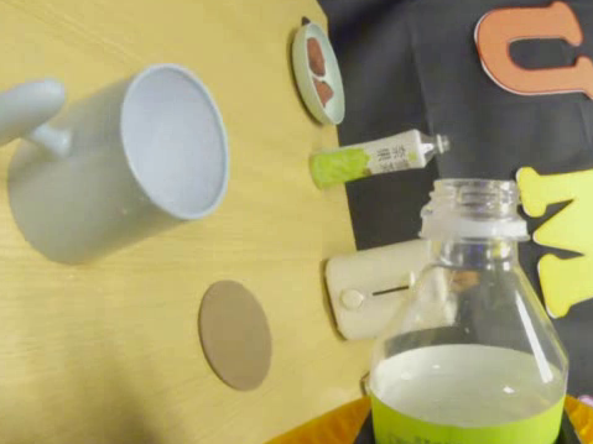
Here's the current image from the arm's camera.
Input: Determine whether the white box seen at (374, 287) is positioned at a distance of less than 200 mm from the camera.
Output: no
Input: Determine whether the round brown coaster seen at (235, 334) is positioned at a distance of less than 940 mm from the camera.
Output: yes
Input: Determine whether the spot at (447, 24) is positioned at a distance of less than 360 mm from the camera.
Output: no
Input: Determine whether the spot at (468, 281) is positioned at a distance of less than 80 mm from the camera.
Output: no
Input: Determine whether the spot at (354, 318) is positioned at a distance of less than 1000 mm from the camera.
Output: yes
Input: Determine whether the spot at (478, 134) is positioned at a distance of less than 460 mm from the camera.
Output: no
